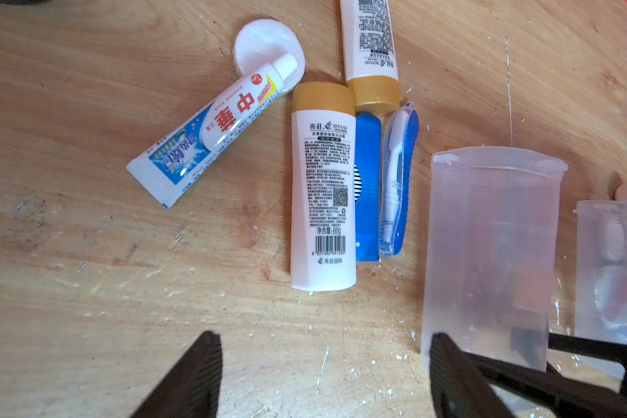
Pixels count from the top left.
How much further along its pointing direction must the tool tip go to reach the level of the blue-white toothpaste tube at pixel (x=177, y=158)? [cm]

I'd say 8.7 centimetres.

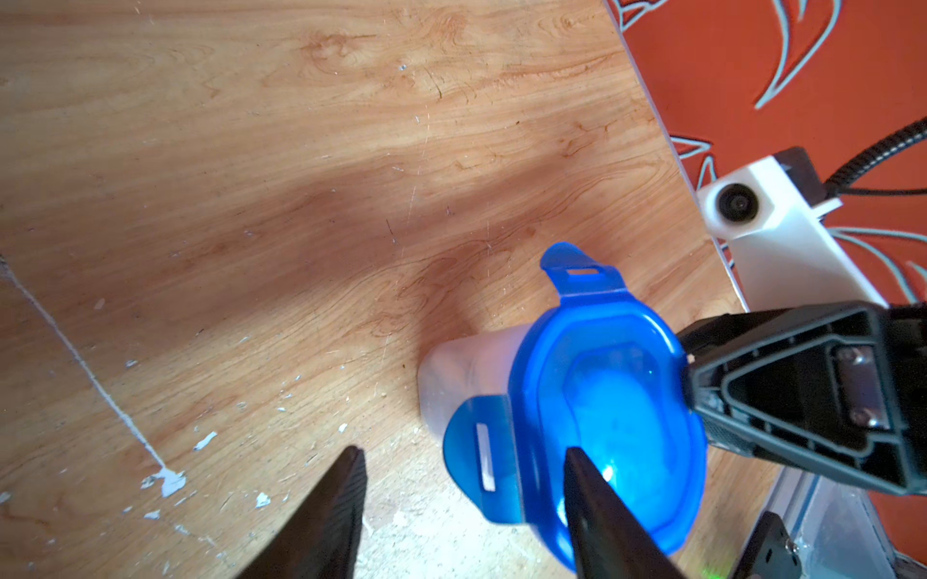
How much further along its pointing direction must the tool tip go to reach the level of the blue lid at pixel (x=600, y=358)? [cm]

I'd say 3.3 centimetres.

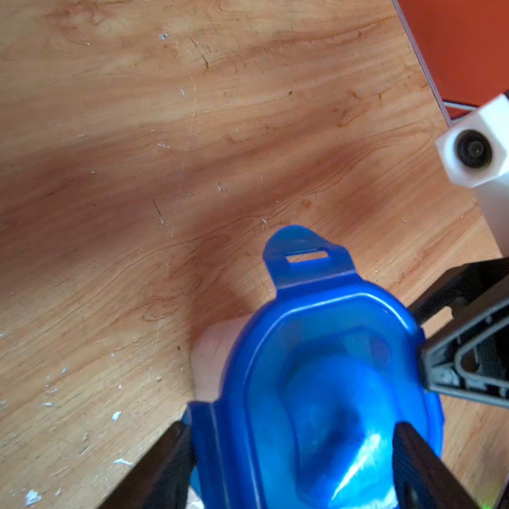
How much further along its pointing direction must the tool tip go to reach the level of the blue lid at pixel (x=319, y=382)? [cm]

I'd say 1.5 centimetres.

